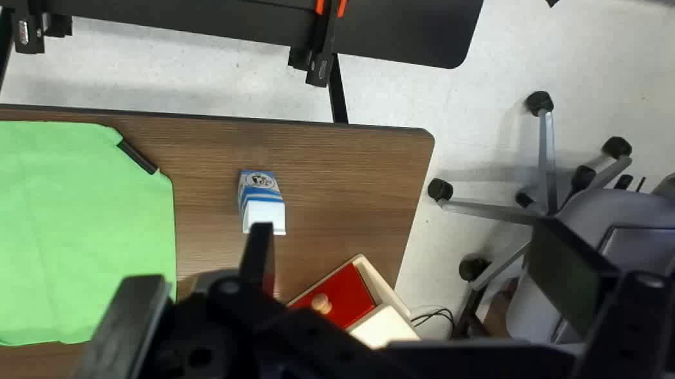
[request] Pick the farther one: point (583, 125) or the towel.
[reply] point (583, 125)
[request] Where in the image do you see the floor, and how far from the camera (in centimetres)?
[reply] (203, 80), 115.7 centimeters
